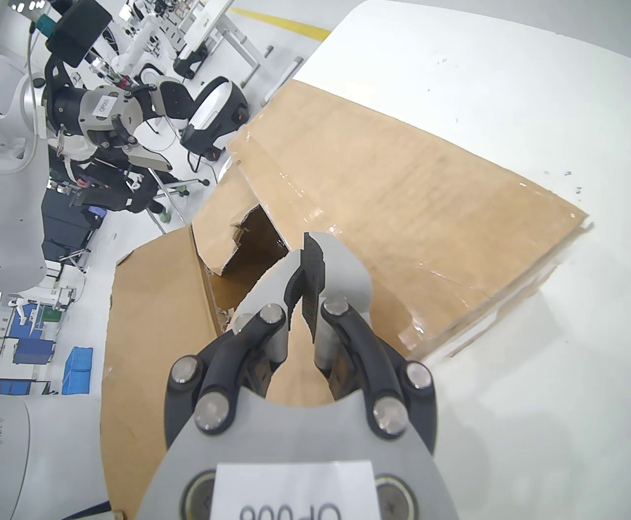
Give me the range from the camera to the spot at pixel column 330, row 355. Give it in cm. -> Close to 8.8 centimeters.
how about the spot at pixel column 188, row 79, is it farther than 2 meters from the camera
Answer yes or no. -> yes
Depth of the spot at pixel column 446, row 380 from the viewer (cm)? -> 22.9 centimeters or so.
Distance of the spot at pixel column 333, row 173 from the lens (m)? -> The depth is 0.182 meters.
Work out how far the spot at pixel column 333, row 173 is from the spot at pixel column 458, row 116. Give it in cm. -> 25.1 centimeters or so.
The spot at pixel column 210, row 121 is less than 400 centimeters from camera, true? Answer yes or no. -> yes
